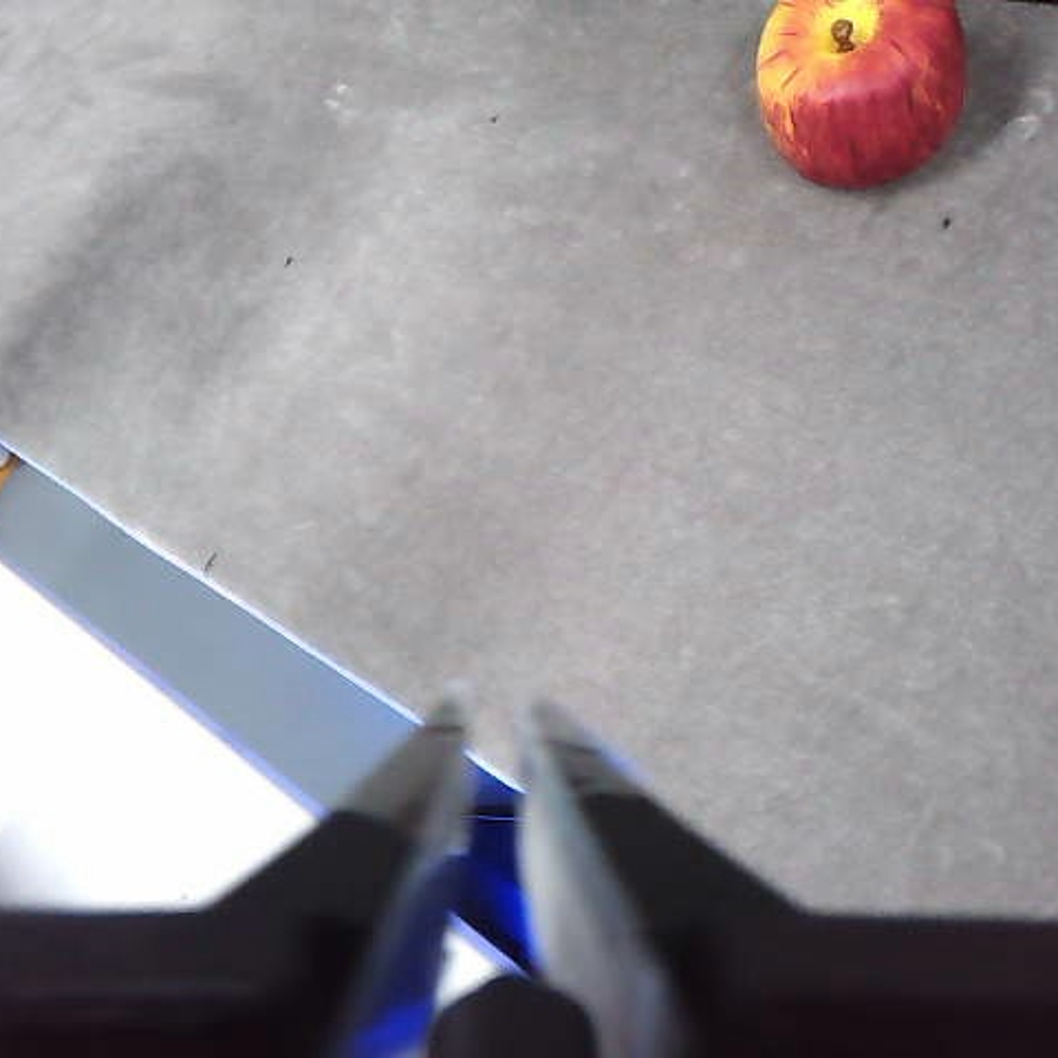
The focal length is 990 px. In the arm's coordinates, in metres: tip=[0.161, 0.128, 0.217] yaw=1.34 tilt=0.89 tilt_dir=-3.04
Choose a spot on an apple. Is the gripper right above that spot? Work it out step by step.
Apple: pixel (862, 78)
Spot straight below the gripper: (736, 890)
Error right in the picture ≈ 0.075 m
Error up in the picture ≈ 0.245 m
Picture right, in the arm's axes = (cos(yaw), sin(yaw)) = (cos(1.34), sin(1.34)) = (0.229, 0.973)
Picture up, in the arm's axes = (-sin(yaw), cos(yaw)) = (-0.973, 0.229)
Move = error right * picture right + error up * picture up = 0.075 * (0.229, 0.973) + 0.245 * (-0.973, 0.229) = (-0.221, 0.129) m
Goal = tip + move = (0.161, 0.128) + (-0.221, 0.129) = (-0.060, 0.257) m
Length of the move = sqrt((-0.221)^2 + 0.129^2) = 0.256 m
Lined up (within 0.02 m)? 0.256 >= 0.02, so no
